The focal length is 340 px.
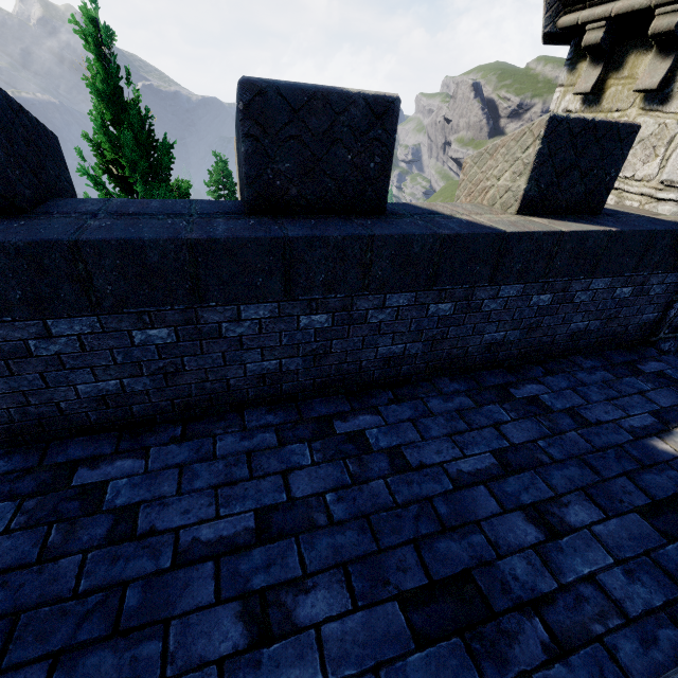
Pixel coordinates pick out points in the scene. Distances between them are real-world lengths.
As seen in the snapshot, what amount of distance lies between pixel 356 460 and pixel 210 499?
1.20 meters

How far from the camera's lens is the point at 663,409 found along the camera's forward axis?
3.82m

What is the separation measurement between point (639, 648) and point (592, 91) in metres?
6.98

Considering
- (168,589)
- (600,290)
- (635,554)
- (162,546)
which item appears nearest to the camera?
(168,589)

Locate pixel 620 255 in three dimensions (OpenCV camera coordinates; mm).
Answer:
(3205, -948, 3863)

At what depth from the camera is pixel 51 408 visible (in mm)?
2756

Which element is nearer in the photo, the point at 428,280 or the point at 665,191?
the point at 428,280

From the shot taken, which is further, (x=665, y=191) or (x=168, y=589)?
(x=665, y=191)

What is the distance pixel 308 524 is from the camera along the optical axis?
2.45 meters

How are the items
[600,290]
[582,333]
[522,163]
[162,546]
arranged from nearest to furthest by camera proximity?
[162,546] → [522,163] → [600,290] → [582,333]

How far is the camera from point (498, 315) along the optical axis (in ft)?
12.4

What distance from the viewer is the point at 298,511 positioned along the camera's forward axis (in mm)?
2527

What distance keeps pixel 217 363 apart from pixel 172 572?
1.53 m

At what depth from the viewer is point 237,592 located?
2.06m

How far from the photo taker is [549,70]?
249ft

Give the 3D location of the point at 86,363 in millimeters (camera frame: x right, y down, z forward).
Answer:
(-1974, 194, 2648)

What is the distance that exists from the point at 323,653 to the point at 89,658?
1.22m

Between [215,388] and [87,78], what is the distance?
8.17 meters

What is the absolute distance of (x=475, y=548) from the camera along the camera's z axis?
2.37 metres

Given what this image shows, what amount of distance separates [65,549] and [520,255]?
173 inches

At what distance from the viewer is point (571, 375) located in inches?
166

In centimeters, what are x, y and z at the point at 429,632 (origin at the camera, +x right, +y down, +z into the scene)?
(53, 171, 197)

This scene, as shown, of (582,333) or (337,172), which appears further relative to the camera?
(582,333)
